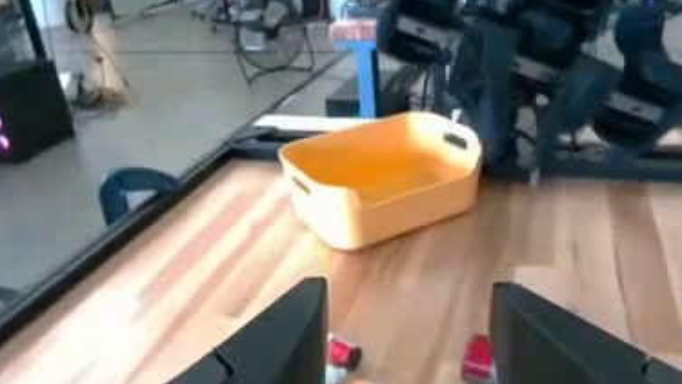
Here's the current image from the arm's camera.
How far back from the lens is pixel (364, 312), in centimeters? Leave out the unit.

50.6

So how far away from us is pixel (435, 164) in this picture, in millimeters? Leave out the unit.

718

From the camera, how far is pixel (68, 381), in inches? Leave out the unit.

18.1

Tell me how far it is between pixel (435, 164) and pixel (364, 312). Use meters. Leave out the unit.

0.269

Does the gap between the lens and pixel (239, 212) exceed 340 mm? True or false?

true

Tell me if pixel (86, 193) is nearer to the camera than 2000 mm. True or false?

false

